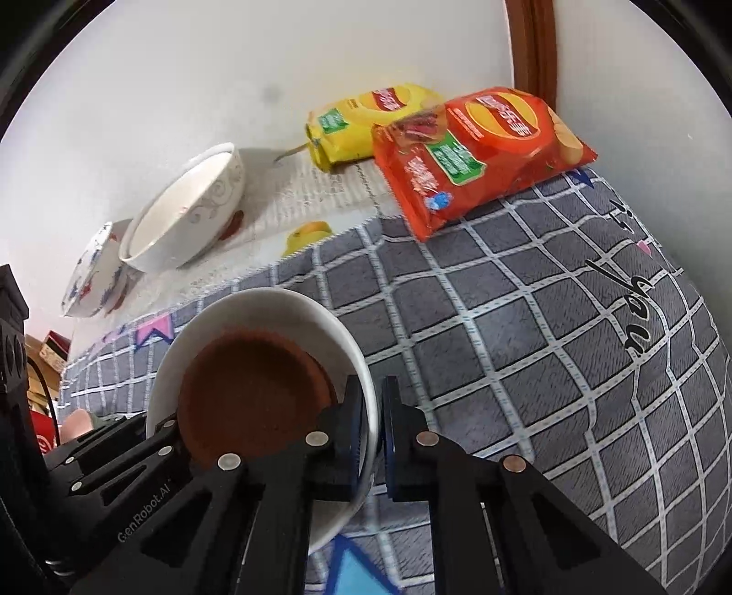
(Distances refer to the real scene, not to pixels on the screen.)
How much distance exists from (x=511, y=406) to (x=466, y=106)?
22.7cm

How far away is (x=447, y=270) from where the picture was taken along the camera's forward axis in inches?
7.24

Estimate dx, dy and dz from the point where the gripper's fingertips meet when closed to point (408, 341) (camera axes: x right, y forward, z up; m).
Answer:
(0.021, 0.038, 0.019)

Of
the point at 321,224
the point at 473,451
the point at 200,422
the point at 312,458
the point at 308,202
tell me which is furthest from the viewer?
the point at 308,202

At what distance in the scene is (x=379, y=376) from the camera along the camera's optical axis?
0.16 meters

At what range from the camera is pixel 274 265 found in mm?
227

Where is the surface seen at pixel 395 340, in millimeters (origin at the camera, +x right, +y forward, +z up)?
(14, 171, -18)

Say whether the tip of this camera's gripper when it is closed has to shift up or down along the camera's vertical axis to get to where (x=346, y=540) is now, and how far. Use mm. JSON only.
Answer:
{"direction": "down", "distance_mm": 92}

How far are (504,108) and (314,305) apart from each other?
224mm

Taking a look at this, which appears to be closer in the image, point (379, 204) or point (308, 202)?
point (379, 204)

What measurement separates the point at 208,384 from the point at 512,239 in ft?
0.71

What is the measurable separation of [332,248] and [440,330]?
0.11 metres

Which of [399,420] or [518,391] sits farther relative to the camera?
[518,391]

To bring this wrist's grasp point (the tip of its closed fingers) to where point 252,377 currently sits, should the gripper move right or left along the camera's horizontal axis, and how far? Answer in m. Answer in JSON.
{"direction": "left", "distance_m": 0.056}

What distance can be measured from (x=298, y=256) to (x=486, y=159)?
165mm

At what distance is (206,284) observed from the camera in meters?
0.24

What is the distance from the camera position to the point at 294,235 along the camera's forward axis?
0.773 feet

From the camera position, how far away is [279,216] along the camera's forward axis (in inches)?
10.62

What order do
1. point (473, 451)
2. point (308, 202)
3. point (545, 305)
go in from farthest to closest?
point (308, 202)
point (545, 305)
point (473, 451)

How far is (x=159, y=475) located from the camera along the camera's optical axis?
68 mm

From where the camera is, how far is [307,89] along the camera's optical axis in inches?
11.28

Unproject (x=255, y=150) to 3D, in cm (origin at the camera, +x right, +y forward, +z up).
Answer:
(-17.1, 33.8, 23.6)

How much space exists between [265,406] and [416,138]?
20.2cm

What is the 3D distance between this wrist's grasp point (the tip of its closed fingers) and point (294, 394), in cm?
3.7

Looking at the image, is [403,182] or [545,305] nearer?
[545,305]

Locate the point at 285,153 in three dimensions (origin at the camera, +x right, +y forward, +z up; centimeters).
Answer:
(-12.4, 34.7, 22.9)

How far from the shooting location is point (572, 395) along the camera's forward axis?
116mm
